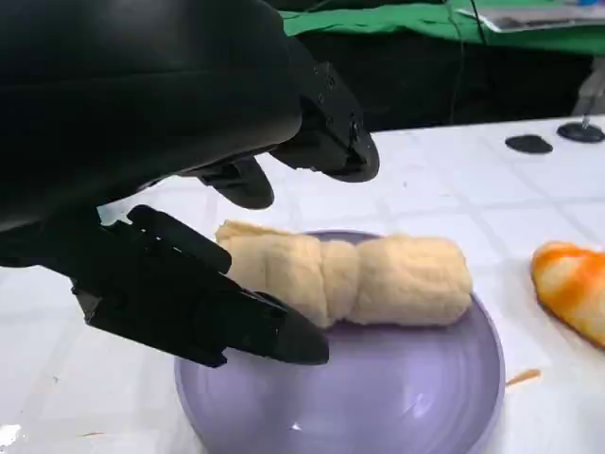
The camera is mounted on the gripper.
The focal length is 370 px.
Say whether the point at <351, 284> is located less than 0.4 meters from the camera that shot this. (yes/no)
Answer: yes
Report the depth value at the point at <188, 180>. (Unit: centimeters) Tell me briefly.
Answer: The point at <188, 180> appears at a camera distance of 47.2 centimeters.
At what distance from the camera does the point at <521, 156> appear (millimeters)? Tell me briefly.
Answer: The camera sees the point at <521, 156> at a depth of 468 millimeters.
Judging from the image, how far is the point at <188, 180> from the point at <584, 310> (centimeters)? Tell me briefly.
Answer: As the crow flies, the point at <188, 180> to the point at <584, 310> is 42.1 centimeters.
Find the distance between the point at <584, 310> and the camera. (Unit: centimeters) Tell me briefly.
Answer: From the lens, the point at <584, 310> is about 24.5 centimeters away.
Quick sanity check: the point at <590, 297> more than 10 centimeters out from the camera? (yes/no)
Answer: yes
